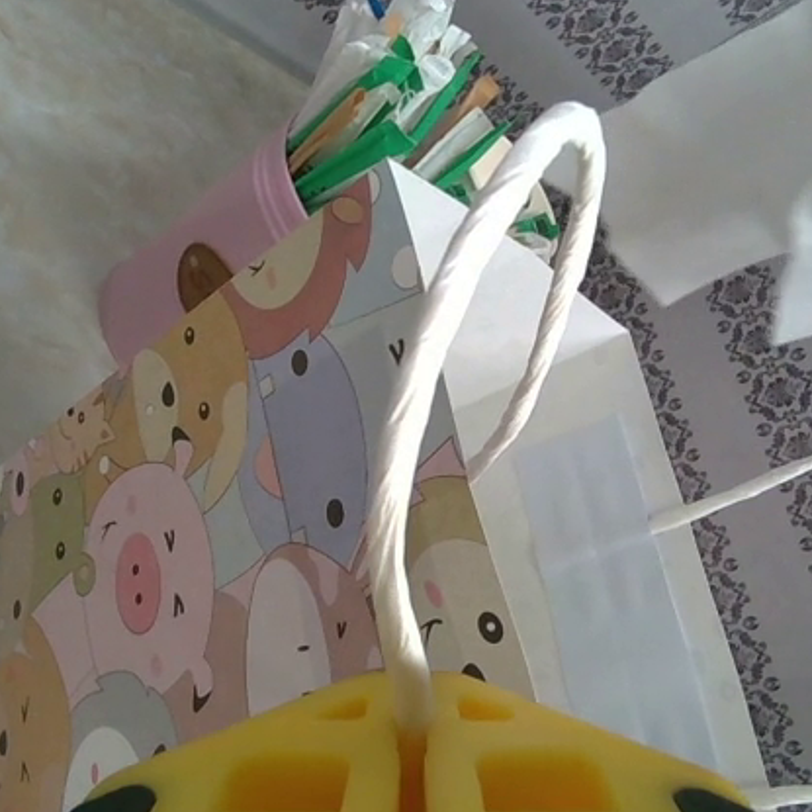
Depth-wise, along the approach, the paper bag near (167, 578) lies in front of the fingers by 8.5 centimetres.
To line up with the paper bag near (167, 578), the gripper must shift left.
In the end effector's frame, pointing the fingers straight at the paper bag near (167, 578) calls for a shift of 6.1 centimetres left and 4.5 centimetres down.
